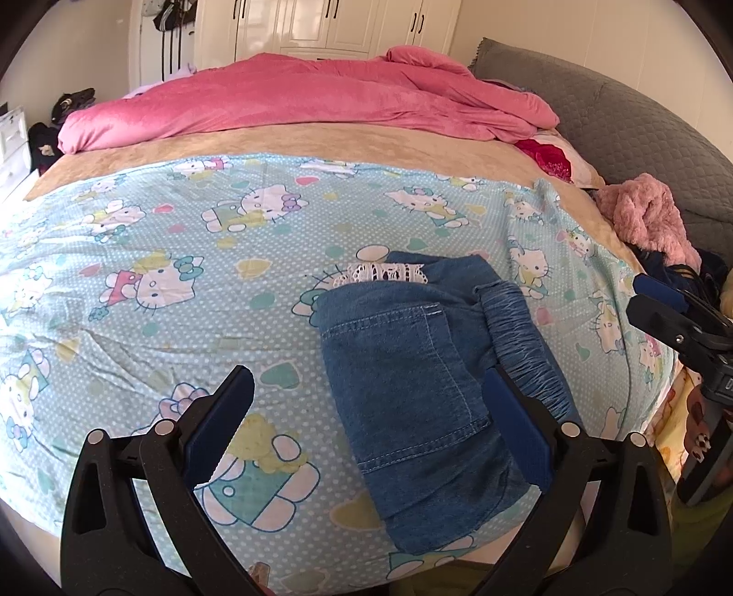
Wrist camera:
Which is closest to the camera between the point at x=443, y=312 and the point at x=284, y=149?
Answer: the point at x=443, y=312
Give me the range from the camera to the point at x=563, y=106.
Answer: 93.9 centimetres
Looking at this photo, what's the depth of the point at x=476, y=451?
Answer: 13.0 centimetres
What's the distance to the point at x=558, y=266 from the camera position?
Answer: 35.7 centimetres
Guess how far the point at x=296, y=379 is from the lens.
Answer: 19.4 centimetres
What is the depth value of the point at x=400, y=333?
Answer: 18.6 centimetres
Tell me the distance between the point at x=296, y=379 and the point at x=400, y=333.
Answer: 8.2 centimetres
